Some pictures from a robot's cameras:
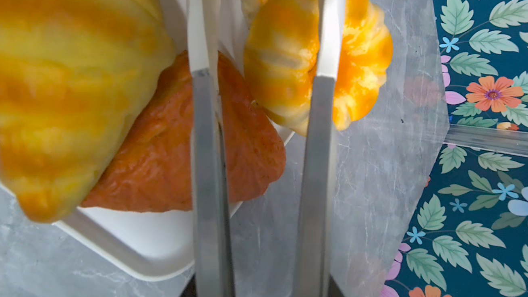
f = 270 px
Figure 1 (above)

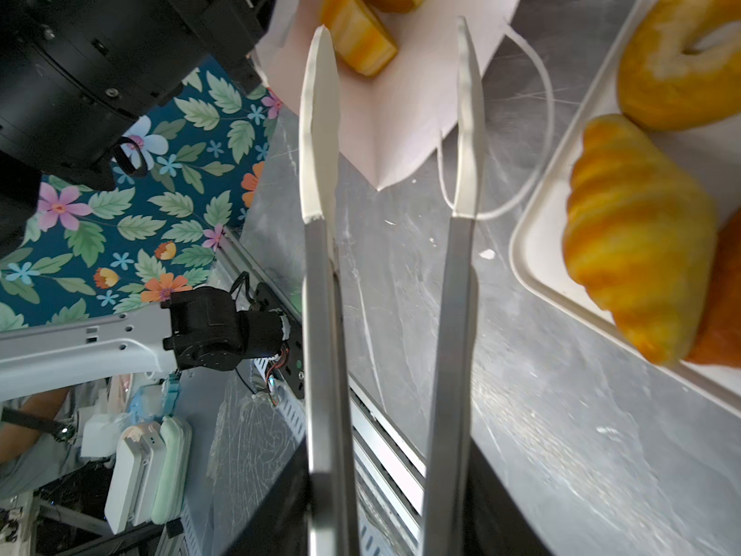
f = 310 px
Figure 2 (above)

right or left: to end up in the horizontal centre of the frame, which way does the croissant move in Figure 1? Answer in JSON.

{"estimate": "right"}

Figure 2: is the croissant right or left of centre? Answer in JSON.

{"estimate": "right"}

